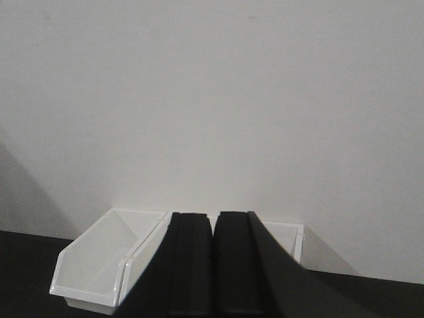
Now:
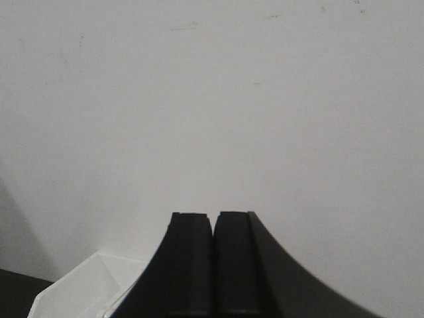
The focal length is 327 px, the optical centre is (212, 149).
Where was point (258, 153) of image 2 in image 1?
[261, 93]
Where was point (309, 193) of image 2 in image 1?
[316, 130]
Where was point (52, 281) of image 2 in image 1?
[71, 239]
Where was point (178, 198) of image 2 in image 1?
[184, 148]
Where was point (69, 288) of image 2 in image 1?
[89, 243]
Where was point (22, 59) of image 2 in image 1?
[5, 19]
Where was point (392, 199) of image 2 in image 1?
[404, 127]
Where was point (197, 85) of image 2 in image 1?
[191, 26]
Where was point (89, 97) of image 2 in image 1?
[80, 52]
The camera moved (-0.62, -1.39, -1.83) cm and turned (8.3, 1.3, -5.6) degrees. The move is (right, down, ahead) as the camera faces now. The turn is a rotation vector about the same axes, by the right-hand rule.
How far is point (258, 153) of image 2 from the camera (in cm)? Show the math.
Same point in image 1: (261, 93)
Lens distortion: small
Without the rotation = (261, 93) rotated by (-8.3, -1.3, 5.6) degrees = (256, 146)
Shift in y = 146 − 153 = -7 px, too small to triangulate
Estimated depth ≈ 67.9 cm
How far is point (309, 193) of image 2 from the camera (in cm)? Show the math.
Same point in image 1: (316, 130)
Lens distortion: small
Without the rotation = (316, 130) rotated by (-8.3, -1.3, 5.6) degrees = (307, 187)
Shift in y = 187 − 193 = -6 px, too small to triangulate
Estimated depth ≈ 66.1 cm
